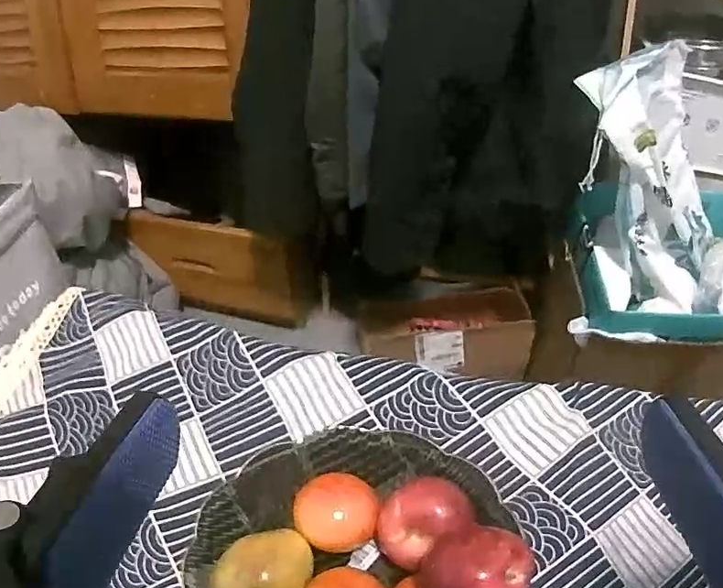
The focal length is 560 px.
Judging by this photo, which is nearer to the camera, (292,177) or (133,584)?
(133,584)

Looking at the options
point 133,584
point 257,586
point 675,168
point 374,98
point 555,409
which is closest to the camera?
point 257,586

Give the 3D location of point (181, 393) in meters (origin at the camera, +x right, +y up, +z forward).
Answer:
(-0.176, -0.099, 0.525)

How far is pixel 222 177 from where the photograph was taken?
1.02 metres

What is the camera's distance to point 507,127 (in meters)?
0.70

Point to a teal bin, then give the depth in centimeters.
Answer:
[696, 320], 59.5 centimeters

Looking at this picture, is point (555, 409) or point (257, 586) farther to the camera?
point (555, 409)

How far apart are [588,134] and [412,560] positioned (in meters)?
0.54

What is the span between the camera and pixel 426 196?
2.216ft

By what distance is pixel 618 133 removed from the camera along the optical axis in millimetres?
569

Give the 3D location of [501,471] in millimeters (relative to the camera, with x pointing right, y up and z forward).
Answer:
(116, -153, 453)

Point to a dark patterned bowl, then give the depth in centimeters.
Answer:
(237, 492), 44.2 centimeters

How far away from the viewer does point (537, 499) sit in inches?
16.52

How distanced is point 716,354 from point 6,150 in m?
1.05

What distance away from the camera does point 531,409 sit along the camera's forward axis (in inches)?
18.80

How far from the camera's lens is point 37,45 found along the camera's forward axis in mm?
775

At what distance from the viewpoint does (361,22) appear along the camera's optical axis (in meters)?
0.57

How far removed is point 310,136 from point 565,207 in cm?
35.4

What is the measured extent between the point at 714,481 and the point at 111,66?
0.93 metres
